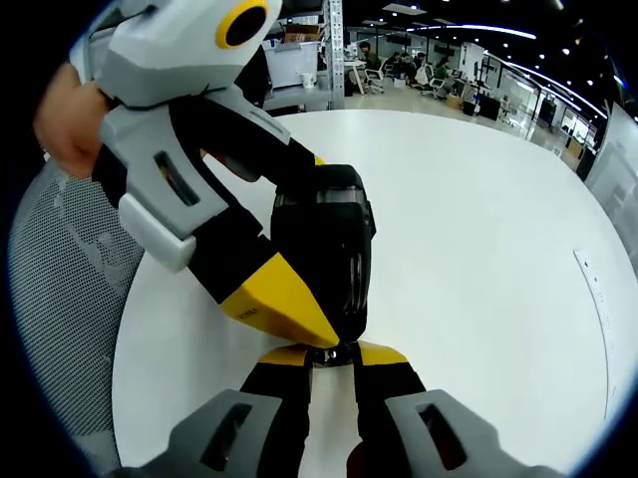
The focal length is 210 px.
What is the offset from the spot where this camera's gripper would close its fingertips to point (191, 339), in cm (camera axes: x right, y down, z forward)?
(-10.7, 1.1, 0.2)

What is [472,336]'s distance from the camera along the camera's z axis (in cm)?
11.7

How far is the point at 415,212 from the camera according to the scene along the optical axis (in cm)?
19.5

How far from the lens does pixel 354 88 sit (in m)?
3.528

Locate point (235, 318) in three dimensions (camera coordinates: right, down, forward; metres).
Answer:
(-0.032, 0.026, 0.068)

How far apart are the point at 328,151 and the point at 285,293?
258mm

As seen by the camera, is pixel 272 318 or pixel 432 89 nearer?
pixel 272 318

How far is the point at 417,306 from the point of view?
0.138 metres

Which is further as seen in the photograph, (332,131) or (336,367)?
(332,131)

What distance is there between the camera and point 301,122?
0.371 metres

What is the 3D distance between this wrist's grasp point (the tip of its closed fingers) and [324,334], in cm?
5.5

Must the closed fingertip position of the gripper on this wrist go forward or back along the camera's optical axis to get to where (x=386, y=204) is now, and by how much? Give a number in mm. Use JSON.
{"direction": "forward", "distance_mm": 78}

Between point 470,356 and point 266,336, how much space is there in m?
0.145

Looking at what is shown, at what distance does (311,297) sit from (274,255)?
0.81 inches

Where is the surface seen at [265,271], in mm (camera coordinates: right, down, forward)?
(-19, 8, 65)

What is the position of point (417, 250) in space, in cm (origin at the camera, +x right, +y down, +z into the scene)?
(7.7, 0.5, 16.8)

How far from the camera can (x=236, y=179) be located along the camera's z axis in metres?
0.253

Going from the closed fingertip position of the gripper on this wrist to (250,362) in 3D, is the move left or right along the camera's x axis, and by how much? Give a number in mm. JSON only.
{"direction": "left", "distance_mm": 54}

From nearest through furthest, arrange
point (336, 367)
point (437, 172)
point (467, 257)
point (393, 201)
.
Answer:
point (336, 367)
point (467, 257)
point (393, 201)
point (437, 172)

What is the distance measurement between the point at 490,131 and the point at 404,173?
0.437 meters

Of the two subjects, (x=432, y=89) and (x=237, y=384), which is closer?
(x=237, y=384)

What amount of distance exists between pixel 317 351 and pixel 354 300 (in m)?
0.044

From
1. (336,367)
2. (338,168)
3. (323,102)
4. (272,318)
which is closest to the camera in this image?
(272,318)

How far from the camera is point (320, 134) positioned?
321mm

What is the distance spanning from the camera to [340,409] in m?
0.099

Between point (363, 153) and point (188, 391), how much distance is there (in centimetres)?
32.6

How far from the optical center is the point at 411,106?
2.993 metres
